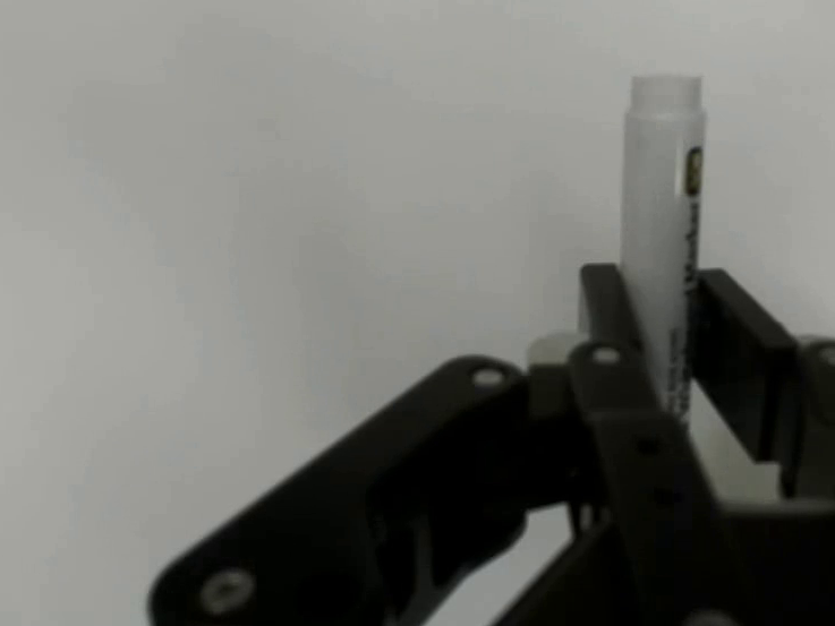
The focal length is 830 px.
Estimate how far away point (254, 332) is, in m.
0.336
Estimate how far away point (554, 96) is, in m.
0.319
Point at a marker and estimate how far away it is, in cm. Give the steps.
Position in the image: (662, 188)
Opposite edges: (619, 245), (696, 249)
Apparent size = √((696 − 619)² + (249 − 245)²) = 77 px
Physical size ≈ 1.5 cm
Depth = focal length × physical size ÷ apparent size = 830 × 1.5 ÷ 77 = 16.2 cm
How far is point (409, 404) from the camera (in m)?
0.115
